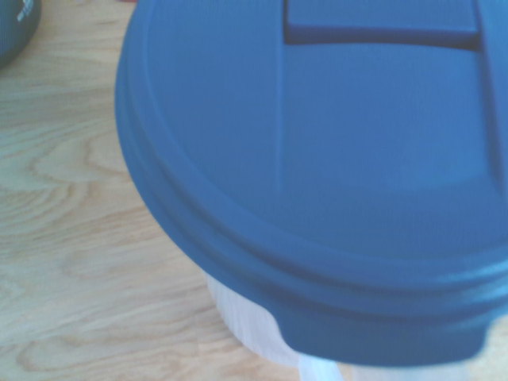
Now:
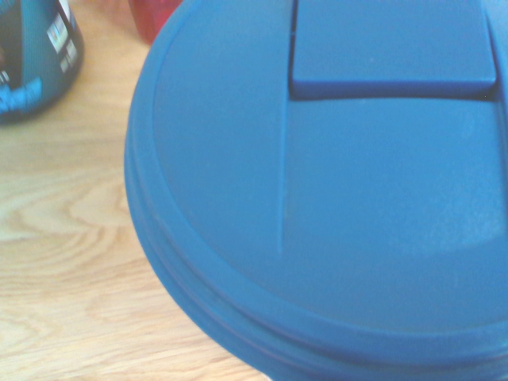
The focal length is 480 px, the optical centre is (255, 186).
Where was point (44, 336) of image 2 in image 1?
[17, 297]
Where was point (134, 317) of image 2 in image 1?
[112, 273]
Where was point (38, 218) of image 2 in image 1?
[2, 177]
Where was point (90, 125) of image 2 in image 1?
[52, 80]
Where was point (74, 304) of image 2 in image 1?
[47, 263]
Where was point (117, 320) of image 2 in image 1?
[95, 276]
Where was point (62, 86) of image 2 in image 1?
[19, 39]
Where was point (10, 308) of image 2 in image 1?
out of view
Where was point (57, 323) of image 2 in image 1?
[30, 283]
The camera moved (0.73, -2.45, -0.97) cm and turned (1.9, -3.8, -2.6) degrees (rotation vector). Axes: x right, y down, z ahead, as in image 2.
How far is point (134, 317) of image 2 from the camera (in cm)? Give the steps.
Match in image 1: (112, 273)
Lens distortion: small
With the camera's turn undone = (112, 273) rotated by (-1.9, 3.8, 2.6) degrees = (141, 282)
Disparity in y = 282 - 317 = -35 px
Pixels from centre = 282 - 186 = 96 px
Depth = (focal length * move down - pixels from centre * move ahead) / disparity = (480 * (-2.45) - 96 * (-0.97)) / (-35) = (-1176 - (-93.12)) / (-35) = -1082.88 / (-35) = 30.9 cm
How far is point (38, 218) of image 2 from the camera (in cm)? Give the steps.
Match in image 1: (2, 177)
Lens distortion: small
With the camera's turn undone = (2, 177) rotated by (-1.9, 3.8, 2.6) degrees = (42, 183)
Disparity in y = 183 - 218 = -35 px
Pixels from centre = 183 - 186 = -3 px
Depth = (focal length * move down - pixels from centre * move ahead) / disparity = (480 * (-2.45) - (-3) * (-0.97)) / (-35) = (-1176 - 2.91) / (-35) = -1178.91 / (-35) = 33.7 cm
